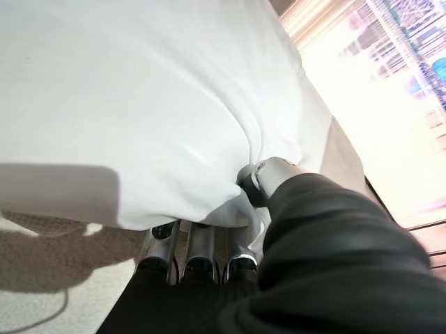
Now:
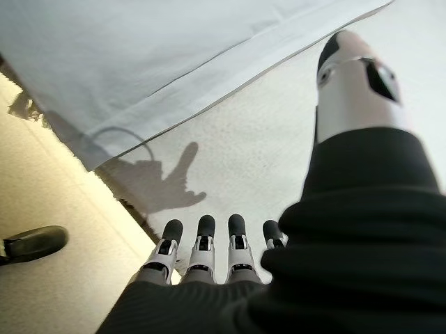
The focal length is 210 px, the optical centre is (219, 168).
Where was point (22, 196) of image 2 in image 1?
out of view
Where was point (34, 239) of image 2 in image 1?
out of view
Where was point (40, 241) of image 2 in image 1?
out of view
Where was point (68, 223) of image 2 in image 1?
out of view
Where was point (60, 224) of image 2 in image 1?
out of view
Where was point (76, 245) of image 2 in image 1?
out of view
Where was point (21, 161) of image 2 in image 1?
out of view
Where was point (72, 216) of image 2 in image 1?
out of view
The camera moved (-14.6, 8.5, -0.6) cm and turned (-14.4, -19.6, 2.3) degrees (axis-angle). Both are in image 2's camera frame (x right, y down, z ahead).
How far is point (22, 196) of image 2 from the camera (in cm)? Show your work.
In image 1: out of view, so can't triangulate
Depth ≈ 43.0 cm
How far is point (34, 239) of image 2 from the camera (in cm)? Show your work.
In image 1: out of view, so can't triangulate
Depth ≈ 42.0 cm
